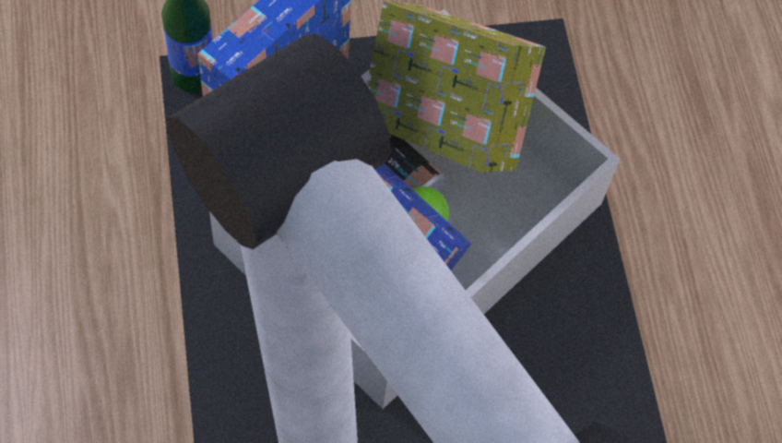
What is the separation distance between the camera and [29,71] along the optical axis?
2.83 m

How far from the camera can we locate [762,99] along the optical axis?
9.530 feet

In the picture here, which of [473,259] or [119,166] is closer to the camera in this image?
[473,259]

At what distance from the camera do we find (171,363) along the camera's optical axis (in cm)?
256.9

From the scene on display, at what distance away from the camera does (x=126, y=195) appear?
2720mm

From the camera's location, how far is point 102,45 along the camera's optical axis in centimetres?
287.1

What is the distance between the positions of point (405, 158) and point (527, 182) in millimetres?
180

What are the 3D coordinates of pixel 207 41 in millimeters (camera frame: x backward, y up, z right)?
(-1745, 228, -232)

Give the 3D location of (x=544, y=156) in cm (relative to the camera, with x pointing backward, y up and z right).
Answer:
(-179.4, 8.5, 20.0)

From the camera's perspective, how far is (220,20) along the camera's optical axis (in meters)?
2.92

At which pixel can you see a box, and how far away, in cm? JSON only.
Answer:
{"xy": [454, 85], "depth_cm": 161.7}

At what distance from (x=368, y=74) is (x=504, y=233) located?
26.7 centimetres

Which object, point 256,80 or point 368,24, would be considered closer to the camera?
point 256,80

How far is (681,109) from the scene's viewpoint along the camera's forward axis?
2.88 meters

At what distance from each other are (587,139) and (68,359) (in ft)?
4.14

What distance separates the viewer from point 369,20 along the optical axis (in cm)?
293.7

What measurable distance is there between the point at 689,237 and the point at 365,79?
1.23 meters
